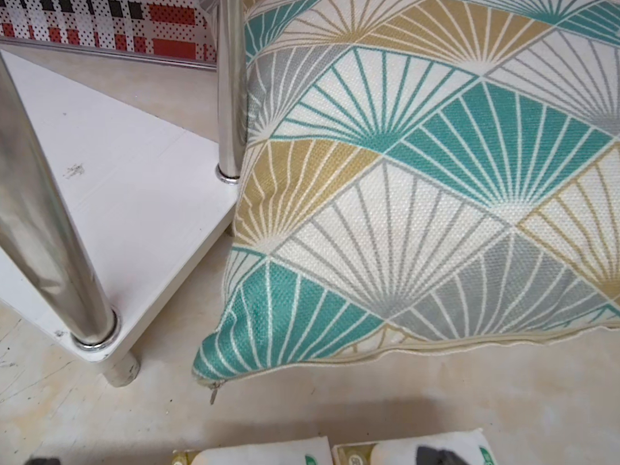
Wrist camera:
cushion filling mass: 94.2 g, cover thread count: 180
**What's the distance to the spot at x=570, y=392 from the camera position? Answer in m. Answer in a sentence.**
It's roughly 0.320 meters from the lens.

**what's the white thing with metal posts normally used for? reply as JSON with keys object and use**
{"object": "shelf unit", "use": "storing or displaying items"}

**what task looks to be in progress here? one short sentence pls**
It's not clear from this frame, but the gripper may be getting ready to handle one of the items on the floor.

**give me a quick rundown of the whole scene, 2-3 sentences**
A patterned cushion in teal, mustard, grey and white rests on a pale floor beside a white shelf with shiny metal posts. Two white packages with printed details are partly visible at the bottom edge. Something with a red, black and white checked pattern is at the top left.

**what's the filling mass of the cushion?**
94.2 g

